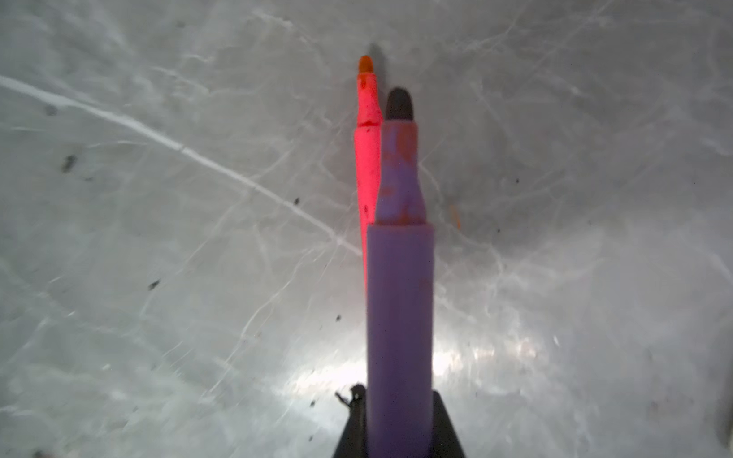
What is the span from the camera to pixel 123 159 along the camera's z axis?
0.542 ft

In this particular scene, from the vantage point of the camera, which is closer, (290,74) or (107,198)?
(290,74)

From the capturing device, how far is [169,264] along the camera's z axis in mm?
170

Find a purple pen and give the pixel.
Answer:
(399, 301)

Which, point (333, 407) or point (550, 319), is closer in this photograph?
point (550, 319)

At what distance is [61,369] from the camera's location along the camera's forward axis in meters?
0.200

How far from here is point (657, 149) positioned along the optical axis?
11.3 cm

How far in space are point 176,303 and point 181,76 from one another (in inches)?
4.28

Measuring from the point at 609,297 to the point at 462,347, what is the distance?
6.8 cm

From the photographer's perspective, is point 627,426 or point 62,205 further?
point 62,205

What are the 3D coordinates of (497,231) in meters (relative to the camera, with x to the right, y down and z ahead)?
(0.059, 0.001, 0.130)

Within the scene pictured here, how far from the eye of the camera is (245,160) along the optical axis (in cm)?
15.1

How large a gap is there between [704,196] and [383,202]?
0.142 m

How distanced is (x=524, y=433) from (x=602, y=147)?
13.1 centimetres

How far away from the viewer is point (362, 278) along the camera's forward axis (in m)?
0.148

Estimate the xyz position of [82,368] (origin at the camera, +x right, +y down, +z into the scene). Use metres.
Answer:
(-0.172, 0.080, 0.196)

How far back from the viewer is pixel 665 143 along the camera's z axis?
0.368 feet

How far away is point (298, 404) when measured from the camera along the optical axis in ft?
0.554
